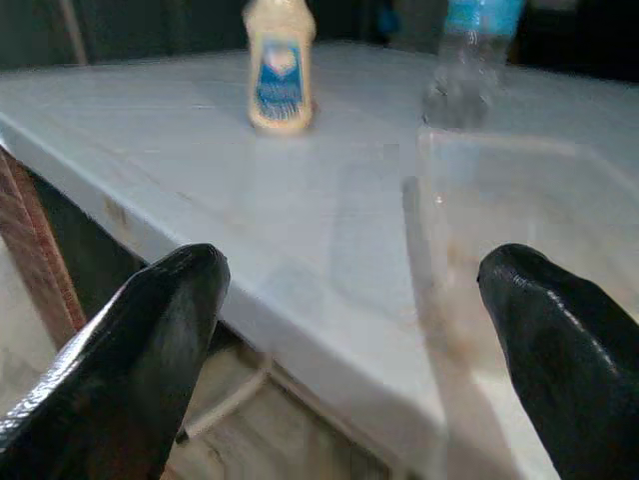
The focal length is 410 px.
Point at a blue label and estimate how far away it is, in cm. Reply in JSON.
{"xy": [278, 89], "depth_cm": 34.6}
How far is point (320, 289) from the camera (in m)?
0.20
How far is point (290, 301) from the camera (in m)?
0.19
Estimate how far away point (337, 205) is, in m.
0.28
